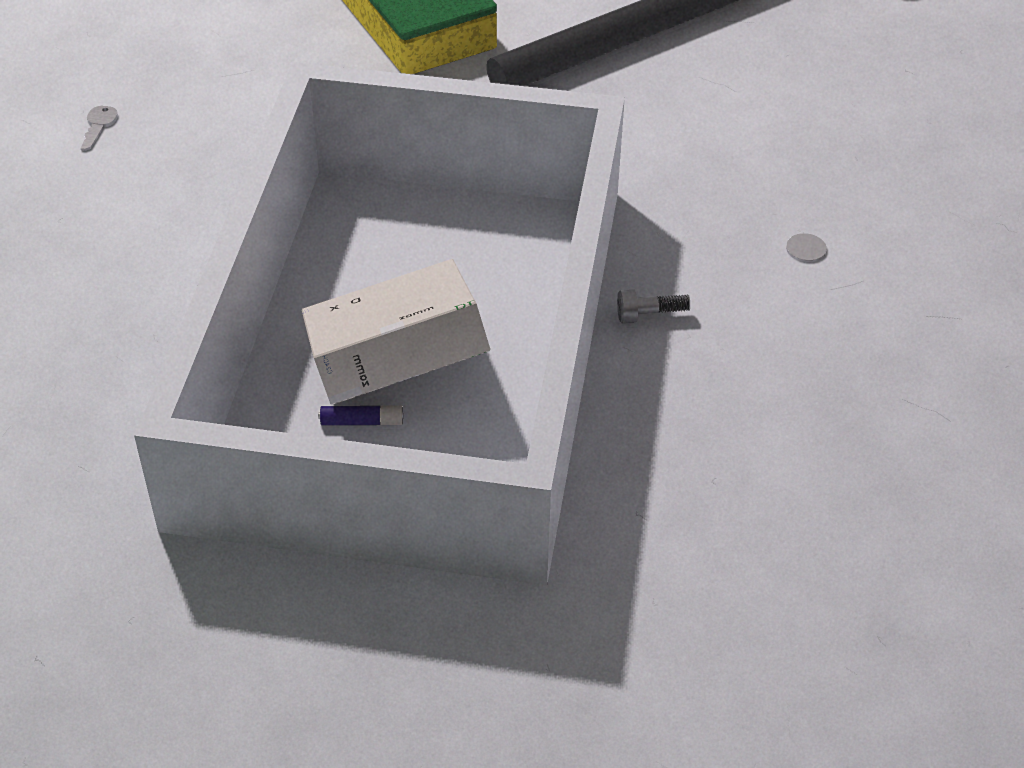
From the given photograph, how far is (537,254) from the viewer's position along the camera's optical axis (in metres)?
0.964

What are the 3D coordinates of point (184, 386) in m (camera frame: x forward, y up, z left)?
(0.793, -0.001, 0.160)

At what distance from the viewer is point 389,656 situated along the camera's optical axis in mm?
776

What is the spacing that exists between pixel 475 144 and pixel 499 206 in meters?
0.041

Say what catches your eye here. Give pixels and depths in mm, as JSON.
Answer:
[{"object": "bolt", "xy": [648, 305], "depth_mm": 921}, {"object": "key", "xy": [97, 123], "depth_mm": 1045}]

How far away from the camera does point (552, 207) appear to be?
99.3cm

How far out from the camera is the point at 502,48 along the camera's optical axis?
43.64 inches

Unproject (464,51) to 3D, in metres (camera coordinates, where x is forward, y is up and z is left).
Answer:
(1.094, 0.224, 0.032)

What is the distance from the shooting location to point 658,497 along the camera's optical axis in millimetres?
843

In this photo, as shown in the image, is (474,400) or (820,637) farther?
(474,400)

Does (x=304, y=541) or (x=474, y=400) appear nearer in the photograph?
(x=304, y=541)

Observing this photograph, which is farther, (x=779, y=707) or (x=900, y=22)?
(x=900, y=22)

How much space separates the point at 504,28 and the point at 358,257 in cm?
25.2

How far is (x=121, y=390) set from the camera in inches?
35.08

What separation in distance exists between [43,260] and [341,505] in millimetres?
295

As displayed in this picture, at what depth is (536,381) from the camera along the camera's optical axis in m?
0.894

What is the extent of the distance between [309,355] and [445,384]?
3.13 inches

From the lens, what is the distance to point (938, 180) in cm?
101.8
